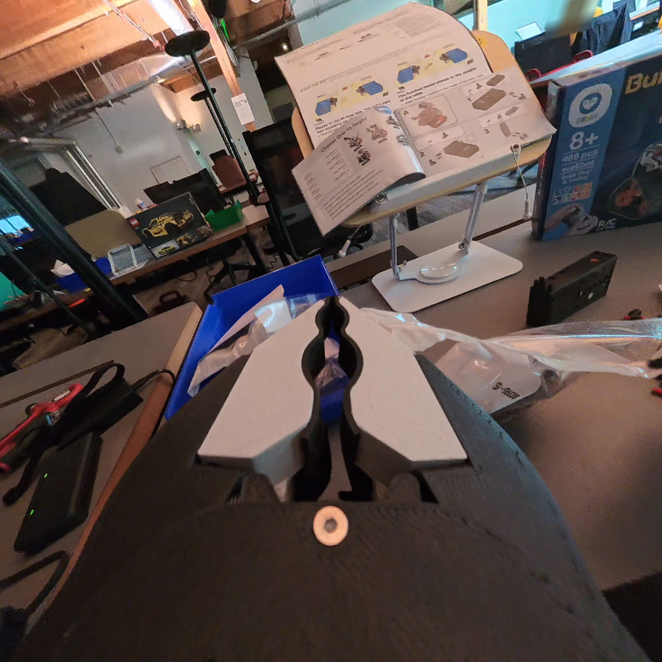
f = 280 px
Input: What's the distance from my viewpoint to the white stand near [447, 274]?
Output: Maybe 19.4 in.
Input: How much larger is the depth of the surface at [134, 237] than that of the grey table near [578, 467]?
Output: About 59.5 in further away.
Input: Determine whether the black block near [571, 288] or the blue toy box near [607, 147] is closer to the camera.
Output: Closer: the black block
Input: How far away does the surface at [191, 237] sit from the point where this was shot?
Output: 69.3 in or so.
